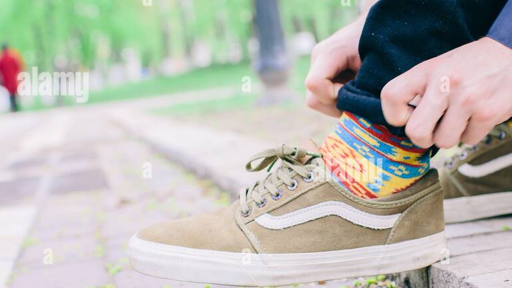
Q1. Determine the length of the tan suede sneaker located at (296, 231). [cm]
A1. I'd guess 29.8 cm.

